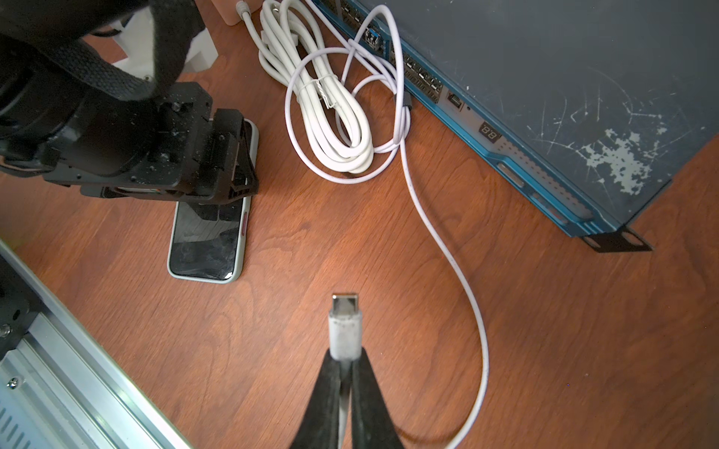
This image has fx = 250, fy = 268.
Farther one, the spot at pixel (255, 15) or the grey box @ (564, 78)? -> spot at pixel (255, 15)
What is the distance between the network port @ (453, 100) and the grey box @ (564, 78), measured point to point, in cm? Digits only. -> 7.3
Give me the range from the camera to the spot at pixel (297, 208). (in cm) Digits only. -> 24.0
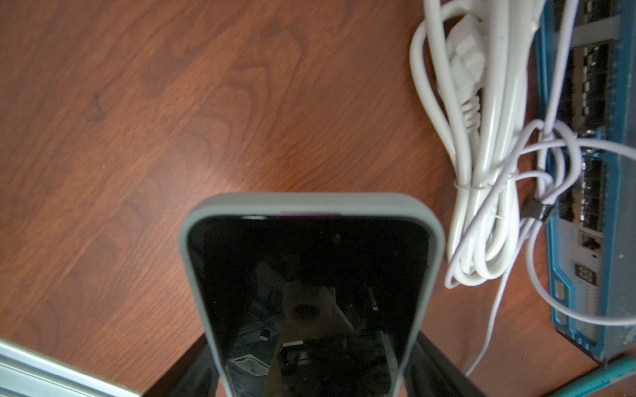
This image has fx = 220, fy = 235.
Farther one, the spot at pixel (247, 112) or the spot at pixel (439, 312)? -> spot at pixel (439, 312)
What is the distance between the spot at pixel (159, 32) and the spot at pixel (439, 312), measured point to point, in cm? Digits only. -> 29.1
Give me the range from the camera to the spot at pixel (91, 174). (in cm) Digits only. -> 12.7
